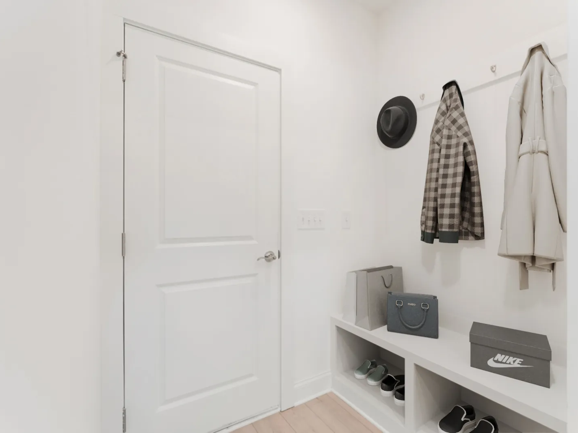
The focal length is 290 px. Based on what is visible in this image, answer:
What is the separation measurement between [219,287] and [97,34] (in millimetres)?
1292

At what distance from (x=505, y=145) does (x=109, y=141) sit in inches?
69.2

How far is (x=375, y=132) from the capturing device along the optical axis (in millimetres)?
2051

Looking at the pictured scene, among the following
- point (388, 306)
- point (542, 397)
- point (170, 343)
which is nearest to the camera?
point (542, 397)

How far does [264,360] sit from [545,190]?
57.5 inches

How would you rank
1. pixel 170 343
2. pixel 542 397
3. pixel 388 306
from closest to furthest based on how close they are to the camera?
pixel 542 397
pixel 170 343
pixel 388 306

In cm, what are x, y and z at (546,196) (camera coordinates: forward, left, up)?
(113, -98, 8)

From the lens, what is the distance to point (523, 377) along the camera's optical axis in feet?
3.70

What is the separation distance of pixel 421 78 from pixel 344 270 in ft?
4.17

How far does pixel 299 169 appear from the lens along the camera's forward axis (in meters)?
1.68

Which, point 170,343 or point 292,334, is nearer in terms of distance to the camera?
point 170,343

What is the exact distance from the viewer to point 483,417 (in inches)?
55.2

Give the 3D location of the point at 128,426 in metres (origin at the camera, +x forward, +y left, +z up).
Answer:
(1.19, 0.66, -0.86)

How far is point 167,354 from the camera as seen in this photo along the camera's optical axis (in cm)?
129

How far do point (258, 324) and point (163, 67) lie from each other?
4.31 ft

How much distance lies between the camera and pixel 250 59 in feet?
4.94

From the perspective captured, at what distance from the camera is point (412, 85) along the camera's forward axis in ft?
6.09

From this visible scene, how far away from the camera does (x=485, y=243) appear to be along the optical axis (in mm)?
1491

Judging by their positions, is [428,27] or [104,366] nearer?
[104,366]

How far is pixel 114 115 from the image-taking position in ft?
3.86

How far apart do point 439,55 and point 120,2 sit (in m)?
1.65

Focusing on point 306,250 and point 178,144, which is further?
point 306,250

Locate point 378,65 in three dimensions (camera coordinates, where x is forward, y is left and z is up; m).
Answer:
(2.07, -0.63, 1.06)
